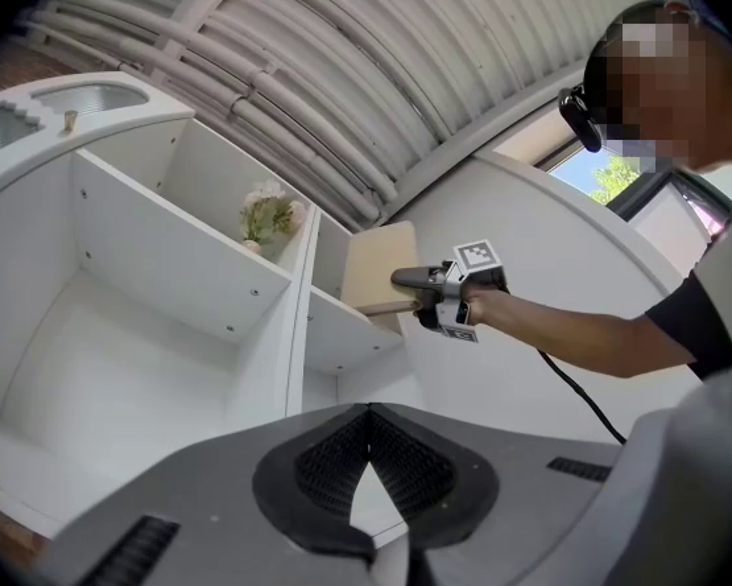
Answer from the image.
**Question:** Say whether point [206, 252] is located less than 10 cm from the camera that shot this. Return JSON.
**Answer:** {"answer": false}

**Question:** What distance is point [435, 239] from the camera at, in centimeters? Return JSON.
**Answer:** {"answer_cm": 106.4}

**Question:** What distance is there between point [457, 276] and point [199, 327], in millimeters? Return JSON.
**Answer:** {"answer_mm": 492}

